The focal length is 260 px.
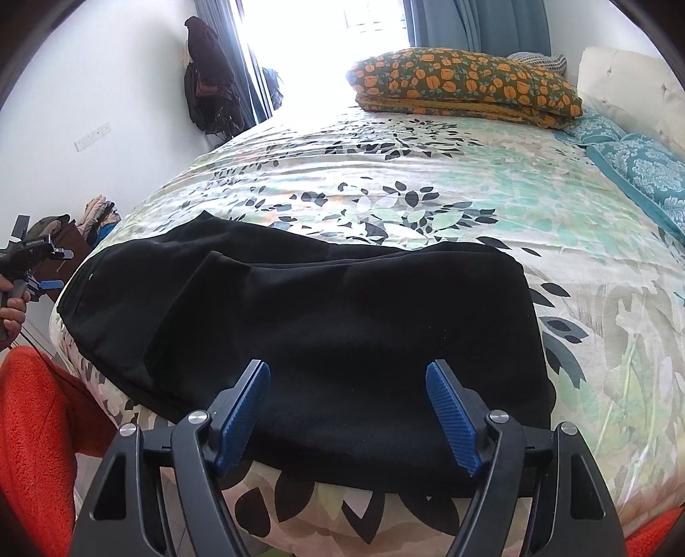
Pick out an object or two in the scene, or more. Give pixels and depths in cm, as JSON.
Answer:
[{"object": "black pants", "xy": [334, 325], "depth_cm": 17.8}, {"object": "folded orange-patterned quilt", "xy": [466, 86], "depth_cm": 64.6}, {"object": "floral bedspread", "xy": [428, 188], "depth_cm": 35.8}]

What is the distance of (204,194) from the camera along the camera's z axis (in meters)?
0.51

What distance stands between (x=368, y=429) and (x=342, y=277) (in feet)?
0.36

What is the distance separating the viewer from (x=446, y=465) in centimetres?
11.0

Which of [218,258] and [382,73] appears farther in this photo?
[382,73]

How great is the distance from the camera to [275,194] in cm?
41.1

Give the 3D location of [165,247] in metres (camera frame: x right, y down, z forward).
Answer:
(-0.230, -0.061, 0.274)

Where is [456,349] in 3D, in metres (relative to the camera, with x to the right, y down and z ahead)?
(0.069, 0.035, 0.153)

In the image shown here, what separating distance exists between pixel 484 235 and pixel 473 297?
0.456 feet

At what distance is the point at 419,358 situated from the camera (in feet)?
0.51

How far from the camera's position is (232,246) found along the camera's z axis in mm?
264

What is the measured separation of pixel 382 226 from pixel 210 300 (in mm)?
201

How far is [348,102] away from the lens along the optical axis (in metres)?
1.22

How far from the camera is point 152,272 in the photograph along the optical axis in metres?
0.26

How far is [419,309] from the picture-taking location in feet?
0.56

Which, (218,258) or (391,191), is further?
(391,191)

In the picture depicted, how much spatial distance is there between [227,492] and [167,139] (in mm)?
2624

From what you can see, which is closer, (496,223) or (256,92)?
(496,223)
